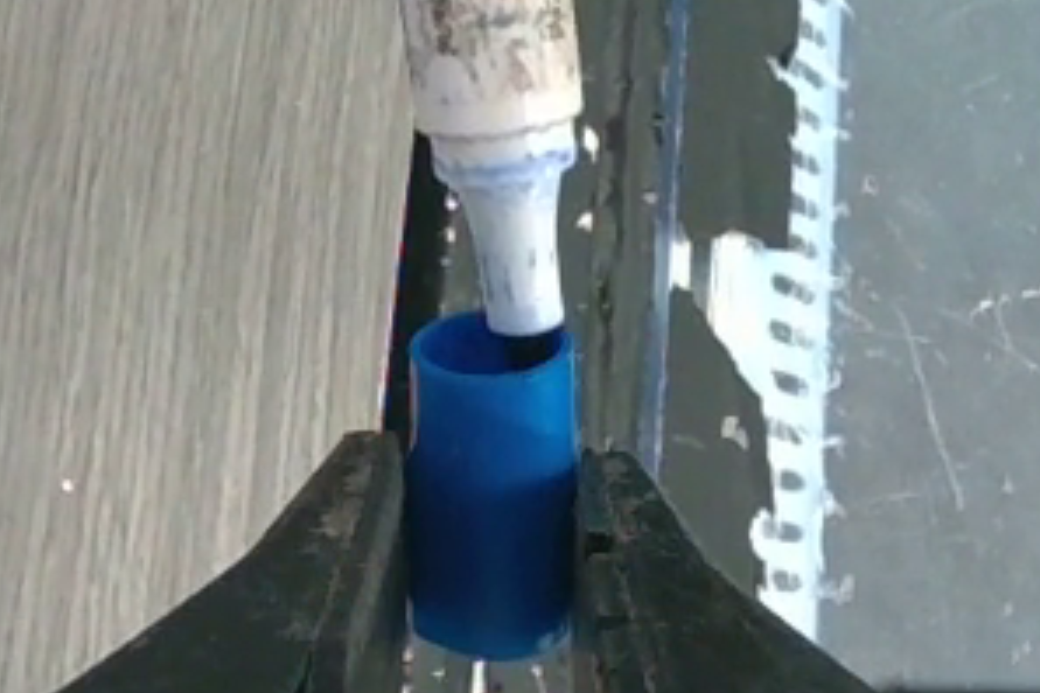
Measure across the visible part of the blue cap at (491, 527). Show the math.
Real span ≈ 2.9 cm
Opposite edges: (487, 659), (497, 337)
Span in pixels = √((497 - 487)² + (659 - 337)²) = 322 px
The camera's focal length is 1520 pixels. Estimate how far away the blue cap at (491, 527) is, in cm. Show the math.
Distance = focal length × real span / span in pixels = 1520 × 2.9 / 322 = 13.7 cm
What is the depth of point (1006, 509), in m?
0.42
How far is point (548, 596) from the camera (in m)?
0.14
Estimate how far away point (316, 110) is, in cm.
25.2
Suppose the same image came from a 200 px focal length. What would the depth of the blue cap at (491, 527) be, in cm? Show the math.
Distance = focal length × real span / span in pixels = 200 × 2.9 / 322 = 1.8 cm
